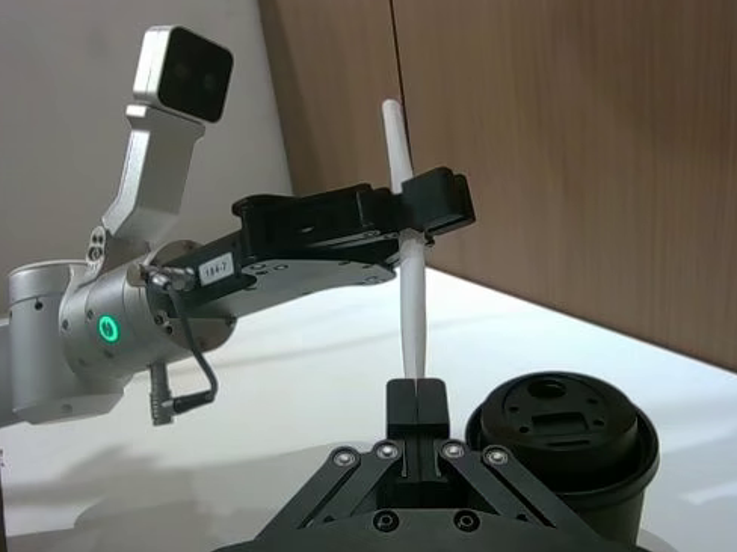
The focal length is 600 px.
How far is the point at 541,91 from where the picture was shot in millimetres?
540

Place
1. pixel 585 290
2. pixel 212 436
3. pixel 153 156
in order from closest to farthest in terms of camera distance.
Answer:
pixel 153 156, pixel 212 436, pixel 585 290

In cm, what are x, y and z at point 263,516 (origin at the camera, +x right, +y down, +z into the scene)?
(-7.2, 16.5, 40.8)

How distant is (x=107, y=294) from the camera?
29.4 centimetres

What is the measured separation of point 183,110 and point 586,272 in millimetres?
409

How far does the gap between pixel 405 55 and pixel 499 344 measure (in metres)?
0.355

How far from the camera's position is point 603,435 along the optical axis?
259 mm

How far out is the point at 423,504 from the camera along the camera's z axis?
0.147m

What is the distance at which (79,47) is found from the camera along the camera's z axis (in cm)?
86.1

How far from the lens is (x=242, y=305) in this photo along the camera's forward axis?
0.280 m

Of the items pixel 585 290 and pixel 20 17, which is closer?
pixel 585 290

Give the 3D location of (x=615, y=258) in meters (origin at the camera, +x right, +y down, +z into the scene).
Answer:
(0.224, -0.016, 0.532)

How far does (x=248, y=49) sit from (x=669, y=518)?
90.0 cm

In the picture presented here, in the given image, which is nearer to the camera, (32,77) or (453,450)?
(453,450)

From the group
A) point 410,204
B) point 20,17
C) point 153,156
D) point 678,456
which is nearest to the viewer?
point 410,204

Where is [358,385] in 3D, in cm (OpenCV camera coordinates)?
(-0.9, 9.9, 54.3)

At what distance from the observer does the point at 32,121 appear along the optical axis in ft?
2.826

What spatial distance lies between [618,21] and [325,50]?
465 millimetres

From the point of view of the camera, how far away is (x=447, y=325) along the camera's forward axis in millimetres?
627

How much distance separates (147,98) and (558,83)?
0.367 meters

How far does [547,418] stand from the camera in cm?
28.3

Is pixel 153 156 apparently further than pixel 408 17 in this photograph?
No

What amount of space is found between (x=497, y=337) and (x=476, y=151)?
0.203m
